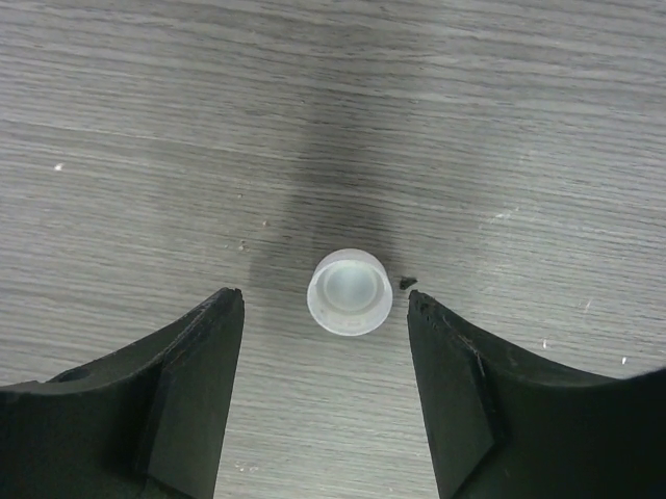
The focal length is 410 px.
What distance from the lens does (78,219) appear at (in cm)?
15.8

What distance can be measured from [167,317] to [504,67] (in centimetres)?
15.9

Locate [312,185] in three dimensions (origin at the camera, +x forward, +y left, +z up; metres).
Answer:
(0.150, 0.008, 0.024)

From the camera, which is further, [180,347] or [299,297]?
[299,297]

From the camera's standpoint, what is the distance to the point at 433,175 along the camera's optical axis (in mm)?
147

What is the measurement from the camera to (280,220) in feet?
0.508

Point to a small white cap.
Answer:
(350, 293)

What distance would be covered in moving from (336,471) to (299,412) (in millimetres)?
38

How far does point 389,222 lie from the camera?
15.3 centimetres

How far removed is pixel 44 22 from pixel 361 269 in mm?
138

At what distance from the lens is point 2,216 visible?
0.159 metres

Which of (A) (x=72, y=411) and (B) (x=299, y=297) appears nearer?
(A) (x=72, y=411)

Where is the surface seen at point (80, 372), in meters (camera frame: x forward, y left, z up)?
(0.077, 0.048, -0.023)

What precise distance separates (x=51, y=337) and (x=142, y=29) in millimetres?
133

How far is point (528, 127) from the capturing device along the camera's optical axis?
0.140m

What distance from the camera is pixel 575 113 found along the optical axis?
13.8 centimetres

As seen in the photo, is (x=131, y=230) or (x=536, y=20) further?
(x=131, y=230)

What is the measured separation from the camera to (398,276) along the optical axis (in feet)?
0.525
